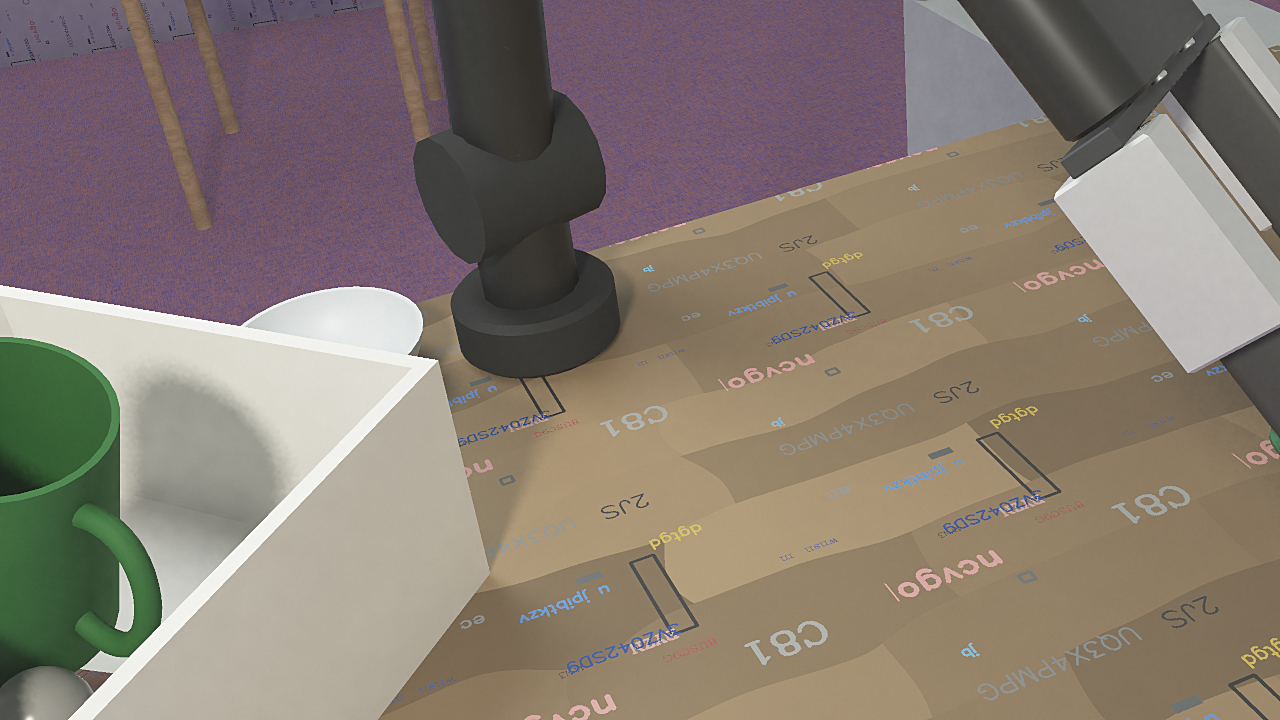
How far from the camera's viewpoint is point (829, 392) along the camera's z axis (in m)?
0.772

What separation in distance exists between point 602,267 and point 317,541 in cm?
31.9

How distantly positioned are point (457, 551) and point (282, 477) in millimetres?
104

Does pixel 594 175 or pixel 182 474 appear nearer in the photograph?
pixel 182 474

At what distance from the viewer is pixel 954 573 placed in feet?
2.126

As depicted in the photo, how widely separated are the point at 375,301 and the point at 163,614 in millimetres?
233

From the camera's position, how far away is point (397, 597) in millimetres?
619

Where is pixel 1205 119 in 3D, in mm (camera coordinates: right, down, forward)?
(167, -71, 436)

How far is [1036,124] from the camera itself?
998 mm

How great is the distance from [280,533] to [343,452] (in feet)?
0.149

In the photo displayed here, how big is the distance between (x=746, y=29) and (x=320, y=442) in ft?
7.470

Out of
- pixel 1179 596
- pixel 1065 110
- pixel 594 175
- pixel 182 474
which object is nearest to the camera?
pixel 1065 110

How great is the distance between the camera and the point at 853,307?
837 mm

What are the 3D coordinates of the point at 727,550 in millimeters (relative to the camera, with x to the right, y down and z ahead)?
(40, 88, 679)

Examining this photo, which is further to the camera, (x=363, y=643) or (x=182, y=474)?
(x=182, y=474)

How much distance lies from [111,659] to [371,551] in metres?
0.158

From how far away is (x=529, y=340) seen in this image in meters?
0.800

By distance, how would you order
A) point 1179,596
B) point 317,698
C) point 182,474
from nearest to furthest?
point 317,698 → point 1179,596 → point 182,474

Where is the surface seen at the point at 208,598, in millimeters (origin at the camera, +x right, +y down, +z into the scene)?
(-149, 83, 512)

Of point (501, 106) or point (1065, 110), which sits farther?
point (501, 106)

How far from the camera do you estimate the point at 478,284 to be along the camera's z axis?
0.842m

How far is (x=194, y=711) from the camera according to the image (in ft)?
1.685

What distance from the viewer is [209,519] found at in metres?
0.744
